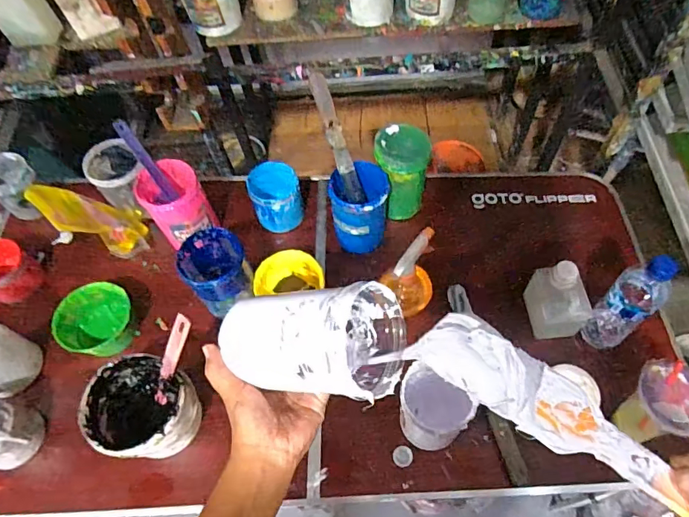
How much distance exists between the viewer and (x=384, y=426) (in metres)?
0.705

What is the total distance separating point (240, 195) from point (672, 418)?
80.1 cm

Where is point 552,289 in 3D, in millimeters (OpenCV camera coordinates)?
(323, 47, 706)

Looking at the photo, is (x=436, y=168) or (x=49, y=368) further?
(x=436, y=168)

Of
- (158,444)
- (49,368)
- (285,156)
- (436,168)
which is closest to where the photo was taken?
(158,444)

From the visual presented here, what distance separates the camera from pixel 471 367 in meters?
0.323

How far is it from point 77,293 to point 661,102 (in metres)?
1.037

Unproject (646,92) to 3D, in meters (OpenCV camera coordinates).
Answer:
(0.548, -0.302, 0.811)

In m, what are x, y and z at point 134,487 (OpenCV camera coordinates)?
(-0.318, 0.349, 0.752)

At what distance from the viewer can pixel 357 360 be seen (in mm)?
456

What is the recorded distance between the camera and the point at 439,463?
68.7 centimetres

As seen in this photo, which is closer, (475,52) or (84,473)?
(84,473)

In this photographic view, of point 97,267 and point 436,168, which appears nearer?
point 97,267

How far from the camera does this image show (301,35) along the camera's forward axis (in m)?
1.019

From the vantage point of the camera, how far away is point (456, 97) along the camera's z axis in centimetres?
164.8

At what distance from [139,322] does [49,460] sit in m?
0.228

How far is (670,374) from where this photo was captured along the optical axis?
1.860 ft

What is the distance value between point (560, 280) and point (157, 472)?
0.700m

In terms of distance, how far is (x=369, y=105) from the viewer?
5.675 ft

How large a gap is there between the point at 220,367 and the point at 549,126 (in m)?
1.531

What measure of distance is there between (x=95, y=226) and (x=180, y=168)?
15.9 cm

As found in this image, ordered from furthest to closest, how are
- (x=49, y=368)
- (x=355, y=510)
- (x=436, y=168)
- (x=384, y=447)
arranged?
(x=436, y=168) > (x=355, y=510) > (x=49, y=368) > (x=384, y=447)

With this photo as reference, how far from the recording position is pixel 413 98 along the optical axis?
169.4 cm
